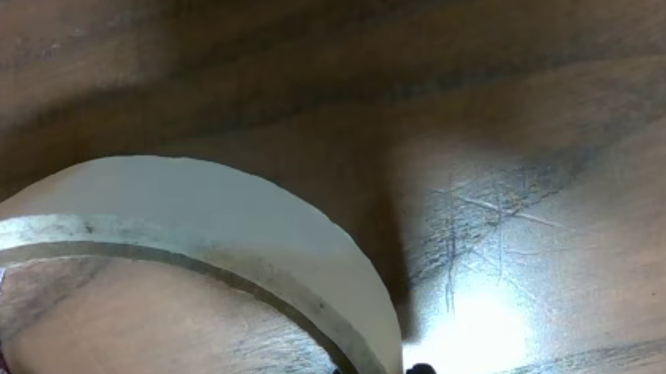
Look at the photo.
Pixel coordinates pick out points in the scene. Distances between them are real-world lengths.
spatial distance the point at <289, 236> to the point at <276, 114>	2.1 cm.
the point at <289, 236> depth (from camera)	8.2 cm.
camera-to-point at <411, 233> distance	9.5 cm.
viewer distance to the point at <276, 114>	8.9 cm.
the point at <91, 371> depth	11.3 cm.
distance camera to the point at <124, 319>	10.7 cm.
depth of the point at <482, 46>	8.2 cm.
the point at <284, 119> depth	8.9 cm.
